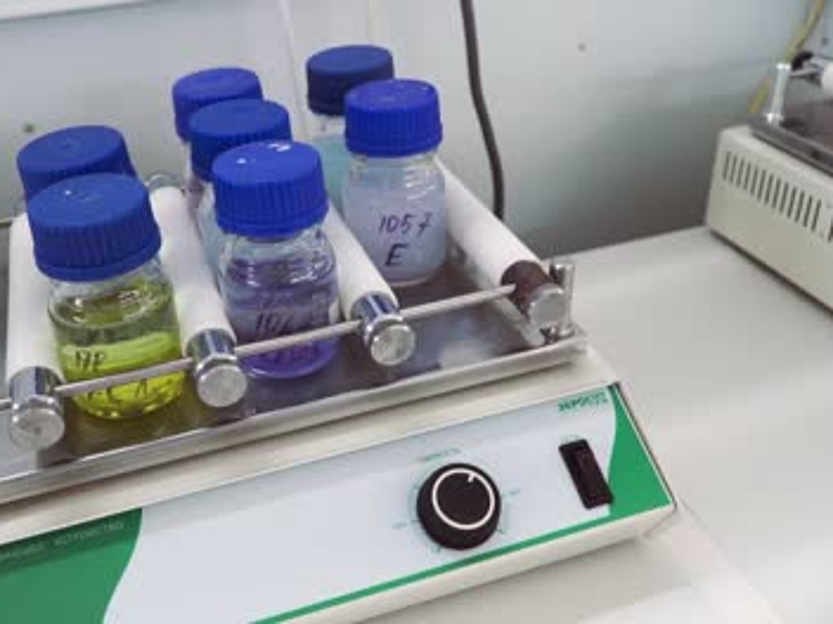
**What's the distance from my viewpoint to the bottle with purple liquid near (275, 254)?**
59.3 centimeters

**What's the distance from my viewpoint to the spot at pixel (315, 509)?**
57.4 centimeters

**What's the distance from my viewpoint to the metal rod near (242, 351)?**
55.4 centimeters

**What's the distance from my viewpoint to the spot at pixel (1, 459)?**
56.7 centimeters

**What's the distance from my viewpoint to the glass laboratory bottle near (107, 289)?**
57.1 centimeters

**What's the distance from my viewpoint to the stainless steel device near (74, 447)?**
57.3 centimeters

